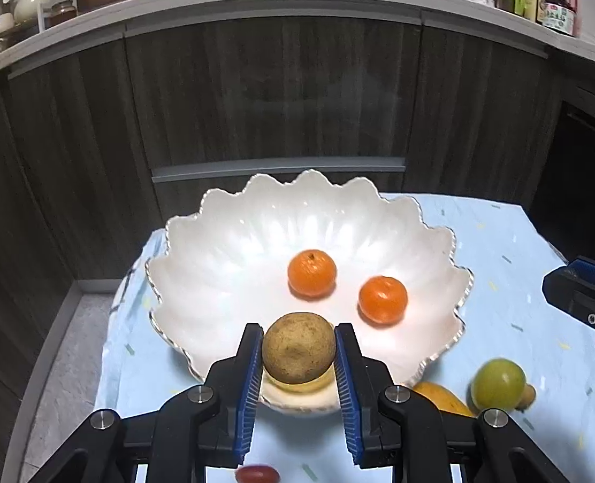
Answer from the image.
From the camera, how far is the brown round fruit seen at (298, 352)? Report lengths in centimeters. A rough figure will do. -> 11
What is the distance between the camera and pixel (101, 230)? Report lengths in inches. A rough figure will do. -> 30
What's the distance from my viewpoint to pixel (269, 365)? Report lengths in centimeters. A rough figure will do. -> 11
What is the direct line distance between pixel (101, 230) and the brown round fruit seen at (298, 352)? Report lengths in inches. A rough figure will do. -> 34
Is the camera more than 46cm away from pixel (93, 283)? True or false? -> True
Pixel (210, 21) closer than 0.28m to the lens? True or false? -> False
